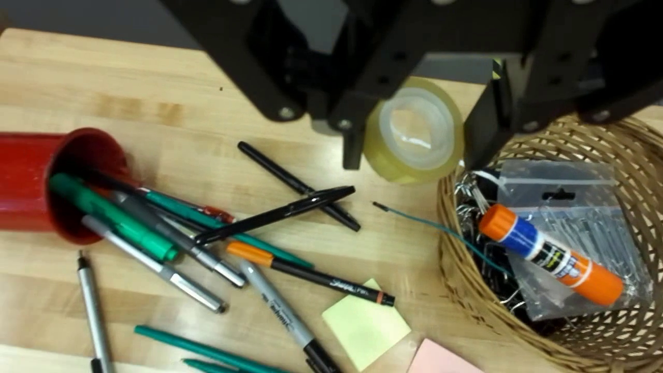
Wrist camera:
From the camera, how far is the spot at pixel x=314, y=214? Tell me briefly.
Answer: The camera is 35.5 cm from the spot at pixel x=314, y=214.
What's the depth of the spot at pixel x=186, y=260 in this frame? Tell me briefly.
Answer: I'd estimate 33.4 cm.
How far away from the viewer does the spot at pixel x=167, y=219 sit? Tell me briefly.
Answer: Maybe 33.9 cm.
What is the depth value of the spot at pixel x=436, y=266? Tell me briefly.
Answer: Roughly 34.6 cm.
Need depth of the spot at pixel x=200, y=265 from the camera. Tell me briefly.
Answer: Maybe 33.3 cm.
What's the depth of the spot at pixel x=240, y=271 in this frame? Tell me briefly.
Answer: It's roughly 33.5 cm from the lens.
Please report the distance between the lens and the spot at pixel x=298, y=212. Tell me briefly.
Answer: About 33.8 cm from the camera.
